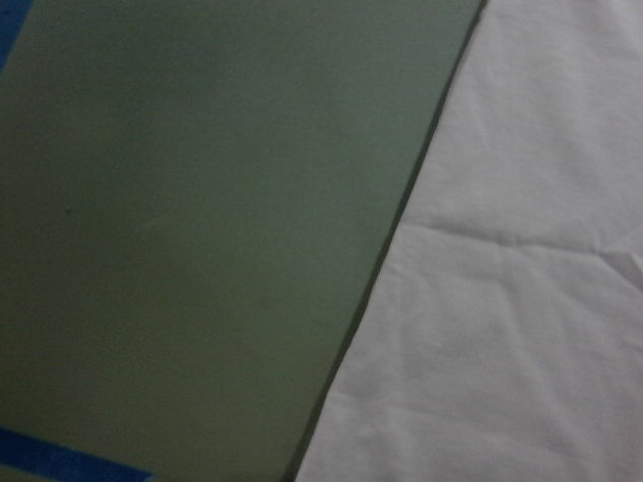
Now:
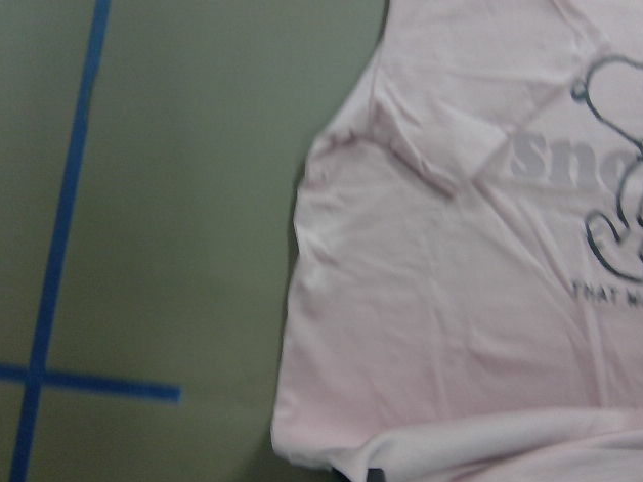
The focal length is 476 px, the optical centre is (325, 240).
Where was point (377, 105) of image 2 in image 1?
out of view
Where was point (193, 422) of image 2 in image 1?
out of view
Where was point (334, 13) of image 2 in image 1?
out of view
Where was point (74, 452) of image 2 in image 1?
out of view
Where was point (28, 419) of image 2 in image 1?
out of view
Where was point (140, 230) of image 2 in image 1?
[128, 113]
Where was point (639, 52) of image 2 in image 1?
out of view
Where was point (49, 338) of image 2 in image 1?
out of view
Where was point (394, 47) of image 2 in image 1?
out of view
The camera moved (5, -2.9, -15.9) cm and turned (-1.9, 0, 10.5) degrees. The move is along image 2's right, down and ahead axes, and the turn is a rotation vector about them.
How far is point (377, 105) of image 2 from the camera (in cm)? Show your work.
Match in image 1: out of view, so can't triangulate
Depth ≈ 33.5 cm
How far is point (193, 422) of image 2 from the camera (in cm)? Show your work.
Match in image 1: out of view, so can't triangulate
Depth ≈ 30.9 cm
